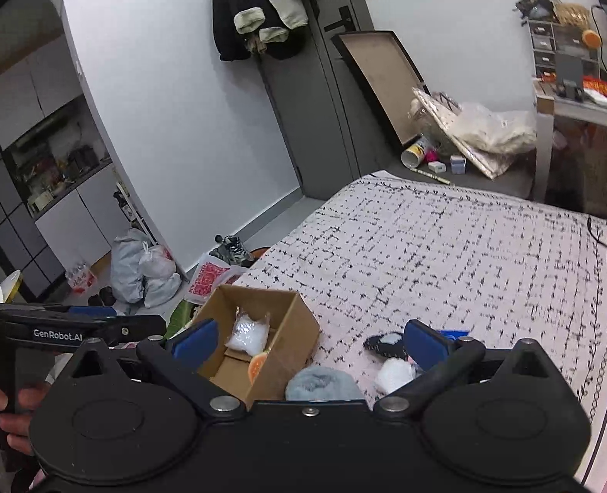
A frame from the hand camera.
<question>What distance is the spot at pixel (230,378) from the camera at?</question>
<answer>roughly 39.9cm</answer>
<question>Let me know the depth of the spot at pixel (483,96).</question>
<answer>roughly 77.3cm</answer>
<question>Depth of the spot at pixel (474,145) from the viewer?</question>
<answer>roughly 65.3cm</answer>
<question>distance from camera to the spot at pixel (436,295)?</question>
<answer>roughly 39.1cm</answer>
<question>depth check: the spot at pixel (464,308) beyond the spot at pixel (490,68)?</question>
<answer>no</answer>
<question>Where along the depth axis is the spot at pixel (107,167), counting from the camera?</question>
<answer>roughly 194.1cm</answer>
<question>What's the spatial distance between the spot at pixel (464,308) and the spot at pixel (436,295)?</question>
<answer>roughly 4.8cm</answer>
